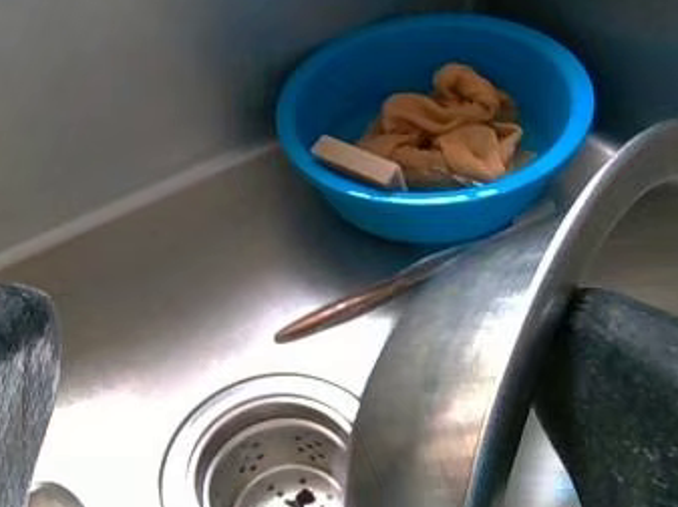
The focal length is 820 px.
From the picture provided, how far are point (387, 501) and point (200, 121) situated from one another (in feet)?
1.31

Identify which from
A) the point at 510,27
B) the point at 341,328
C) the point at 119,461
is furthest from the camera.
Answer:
the point at 510,27

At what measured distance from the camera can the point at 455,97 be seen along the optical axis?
0.49 m

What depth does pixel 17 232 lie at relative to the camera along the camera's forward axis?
1.472ft

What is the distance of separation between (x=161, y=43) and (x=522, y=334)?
37.7cm

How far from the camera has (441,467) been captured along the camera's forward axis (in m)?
0.09

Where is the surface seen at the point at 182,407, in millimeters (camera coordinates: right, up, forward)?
(-79, -77, 394)

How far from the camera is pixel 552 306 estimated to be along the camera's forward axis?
0.316 ft

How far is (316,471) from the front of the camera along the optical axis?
0.37 m

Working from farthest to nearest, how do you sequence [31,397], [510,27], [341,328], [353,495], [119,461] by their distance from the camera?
[510,27]
[341,328]
[119,461]
[353,495]
[31,397]

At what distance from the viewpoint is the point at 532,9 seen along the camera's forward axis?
48.0 centimetres

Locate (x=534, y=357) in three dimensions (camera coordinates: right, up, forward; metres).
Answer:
(0.022, -0.012, 0.094)

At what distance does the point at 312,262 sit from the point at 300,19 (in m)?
0.14

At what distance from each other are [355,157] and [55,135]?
0.542ft

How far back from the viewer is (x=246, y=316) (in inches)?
16.86

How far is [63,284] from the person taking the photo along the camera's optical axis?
1.467ft

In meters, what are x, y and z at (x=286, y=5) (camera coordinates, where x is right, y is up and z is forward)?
(-0.030, 0.142, 0.457)

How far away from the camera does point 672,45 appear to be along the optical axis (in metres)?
0.41

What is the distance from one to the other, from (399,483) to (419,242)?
0.35 meters

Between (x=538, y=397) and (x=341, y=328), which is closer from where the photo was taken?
(x=538, y=397)

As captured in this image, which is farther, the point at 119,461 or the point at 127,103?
the point at 127,103

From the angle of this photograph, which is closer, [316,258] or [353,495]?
[353,495]

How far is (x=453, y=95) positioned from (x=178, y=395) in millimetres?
239
